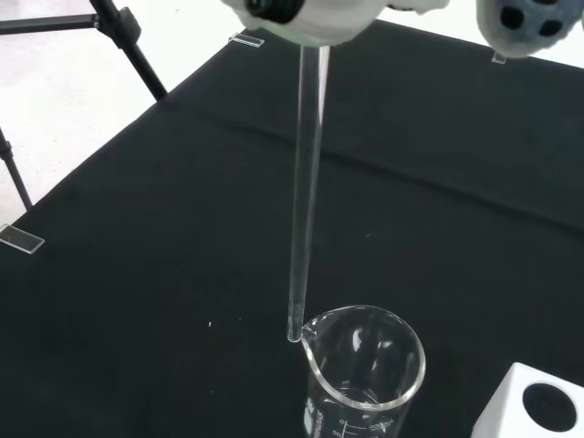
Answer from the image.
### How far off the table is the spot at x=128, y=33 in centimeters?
7.3

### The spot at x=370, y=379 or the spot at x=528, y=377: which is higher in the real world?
spot at x=528, y=377

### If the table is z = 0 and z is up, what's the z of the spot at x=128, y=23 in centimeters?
8.1

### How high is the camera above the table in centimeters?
37.4

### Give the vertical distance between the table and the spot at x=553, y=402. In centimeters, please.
8.1

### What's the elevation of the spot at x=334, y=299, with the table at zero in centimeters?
0.0

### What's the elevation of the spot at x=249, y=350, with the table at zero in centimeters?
0.0

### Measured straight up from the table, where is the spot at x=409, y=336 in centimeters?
9.5

